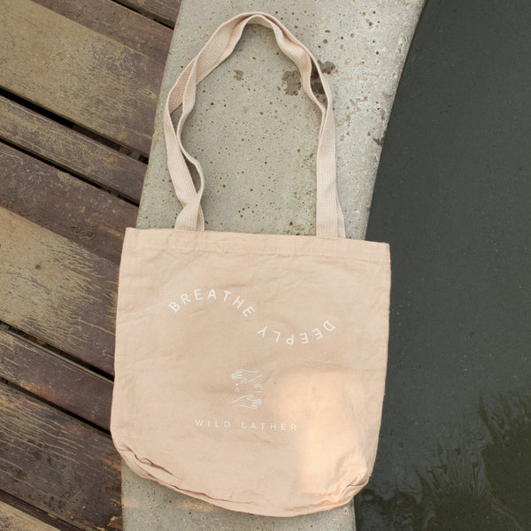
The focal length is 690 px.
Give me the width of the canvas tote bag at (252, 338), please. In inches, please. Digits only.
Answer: 14.5
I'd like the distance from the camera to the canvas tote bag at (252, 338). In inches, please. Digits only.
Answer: 37.2
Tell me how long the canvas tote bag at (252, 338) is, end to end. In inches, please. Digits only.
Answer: 26.7
